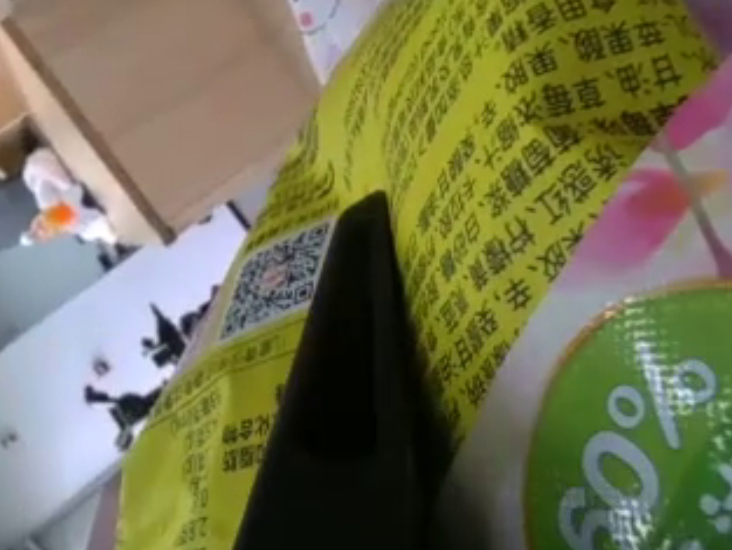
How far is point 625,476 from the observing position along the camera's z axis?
0.07 meters

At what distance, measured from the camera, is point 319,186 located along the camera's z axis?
0.468 feet

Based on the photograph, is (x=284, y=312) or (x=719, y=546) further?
(x=284, y=312)

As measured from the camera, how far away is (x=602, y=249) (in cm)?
7.5

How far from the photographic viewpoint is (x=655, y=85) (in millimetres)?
90

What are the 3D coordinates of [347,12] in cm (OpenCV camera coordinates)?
(-1.5, -20.3, 58.6)

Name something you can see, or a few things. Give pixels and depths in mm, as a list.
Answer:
- pouch [595,108]: 88 mm

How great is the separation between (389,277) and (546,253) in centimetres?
3.0

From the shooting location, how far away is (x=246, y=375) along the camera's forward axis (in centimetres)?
12.5

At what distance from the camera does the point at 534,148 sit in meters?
0.09

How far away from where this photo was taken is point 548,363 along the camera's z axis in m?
0.08

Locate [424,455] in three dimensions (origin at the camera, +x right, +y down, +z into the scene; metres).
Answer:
(0.007, 0.022, 0.094)

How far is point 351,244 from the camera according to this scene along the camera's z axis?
0.11 meters

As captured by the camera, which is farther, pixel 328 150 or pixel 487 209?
pixel 328 150

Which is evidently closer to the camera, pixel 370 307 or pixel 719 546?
pixel 719 546

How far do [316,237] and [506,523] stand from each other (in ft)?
0.22

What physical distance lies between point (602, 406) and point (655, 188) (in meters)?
0.02

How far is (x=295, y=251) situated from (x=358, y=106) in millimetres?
28
